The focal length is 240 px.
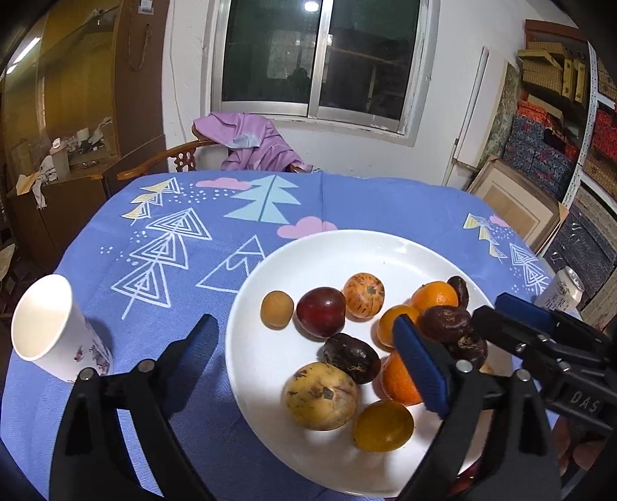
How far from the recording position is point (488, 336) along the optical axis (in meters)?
0.098

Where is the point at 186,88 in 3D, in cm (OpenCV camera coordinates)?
(-59.9, -83.7, 86.7)

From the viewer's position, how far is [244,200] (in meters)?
0.343

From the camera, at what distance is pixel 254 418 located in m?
0.110

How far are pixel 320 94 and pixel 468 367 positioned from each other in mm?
1349

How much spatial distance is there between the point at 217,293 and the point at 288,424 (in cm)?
14.0

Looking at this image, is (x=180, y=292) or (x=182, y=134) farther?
(x=182, y=134)

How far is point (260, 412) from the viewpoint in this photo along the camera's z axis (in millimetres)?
119

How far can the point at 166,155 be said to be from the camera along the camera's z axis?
762mm

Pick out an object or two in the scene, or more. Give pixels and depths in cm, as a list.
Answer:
- plate [346, 246]: 25.5 cm

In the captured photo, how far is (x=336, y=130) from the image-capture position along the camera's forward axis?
1115 mm

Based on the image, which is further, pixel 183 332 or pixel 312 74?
pixel 312 74

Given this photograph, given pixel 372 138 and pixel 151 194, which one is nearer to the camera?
pixel 151 194

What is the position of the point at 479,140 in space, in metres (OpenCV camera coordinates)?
(1.083, -0.706, 1.046)

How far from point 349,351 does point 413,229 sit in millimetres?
267

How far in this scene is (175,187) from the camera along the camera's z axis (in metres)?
0.361

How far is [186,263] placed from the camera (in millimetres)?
241

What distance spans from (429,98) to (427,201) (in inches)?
39.80
